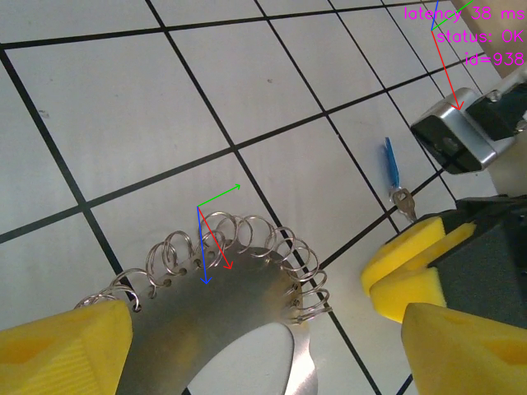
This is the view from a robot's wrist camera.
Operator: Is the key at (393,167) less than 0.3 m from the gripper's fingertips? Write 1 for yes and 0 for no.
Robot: 1
